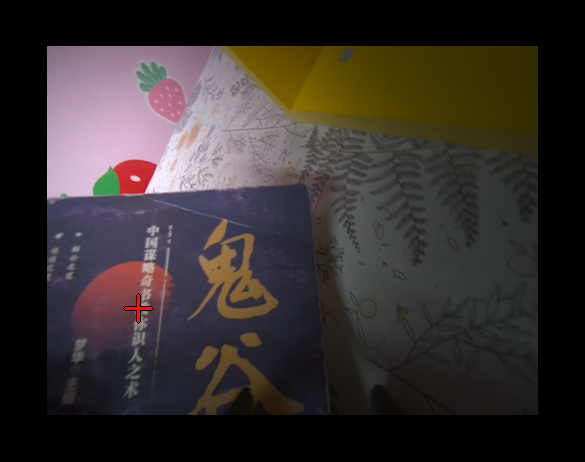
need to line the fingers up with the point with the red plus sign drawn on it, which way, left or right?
left
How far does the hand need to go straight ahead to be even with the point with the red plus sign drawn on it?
1 inch
